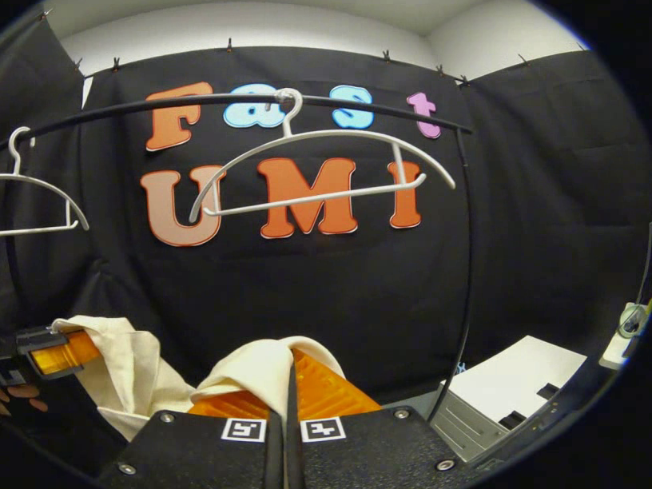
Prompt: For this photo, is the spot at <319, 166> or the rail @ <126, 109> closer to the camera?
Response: the rail @ <126, 109>

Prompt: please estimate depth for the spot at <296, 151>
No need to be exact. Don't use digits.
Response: nine hundred thirty-seven millimetres

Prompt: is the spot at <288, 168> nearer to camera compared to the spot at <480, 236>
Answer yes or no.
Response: yes

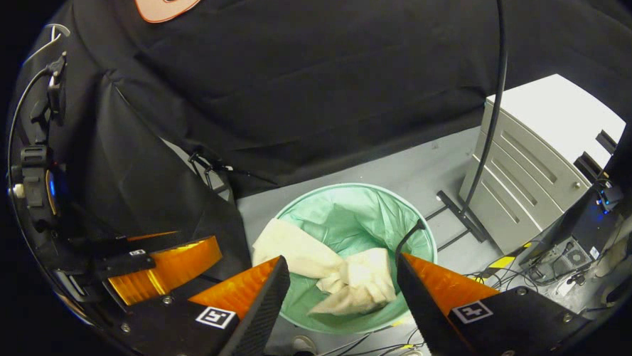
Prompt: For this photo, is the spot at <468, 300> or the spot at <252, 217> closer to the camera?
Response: the spot at <468, 300>

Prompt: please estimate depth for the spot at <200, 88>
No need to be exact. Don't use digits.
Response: six hundred eighty-five millimetres

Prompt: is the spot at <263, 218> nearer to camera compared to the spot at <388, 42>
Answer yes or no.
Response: no

